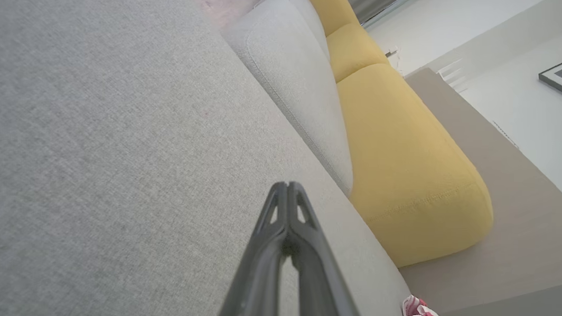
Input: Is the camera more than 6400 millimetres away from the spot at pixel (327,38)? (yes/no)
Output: No
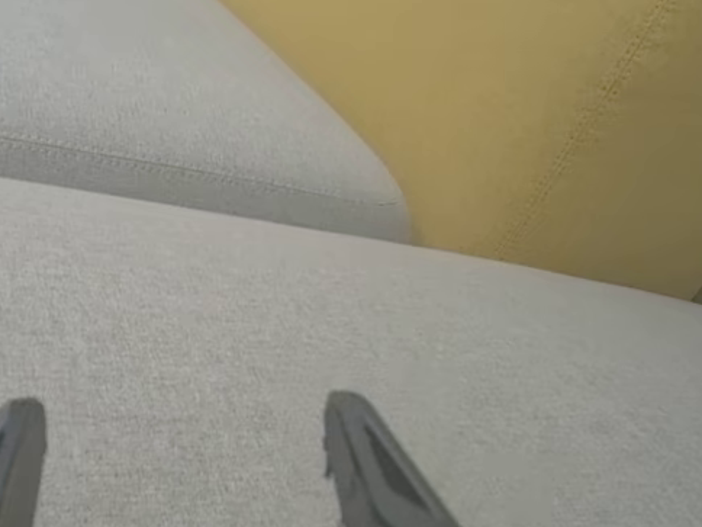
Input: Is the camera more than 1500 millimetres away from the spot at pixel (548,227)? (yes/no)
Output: No
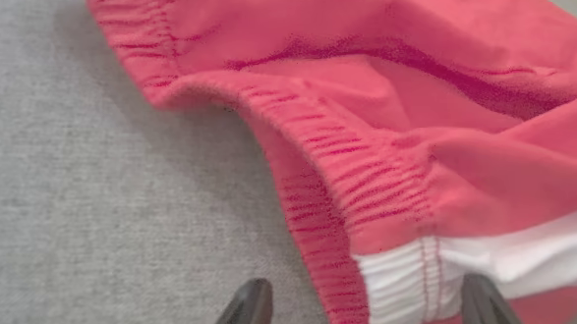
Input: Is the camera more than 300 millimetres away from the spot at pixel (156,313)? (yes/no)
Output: No
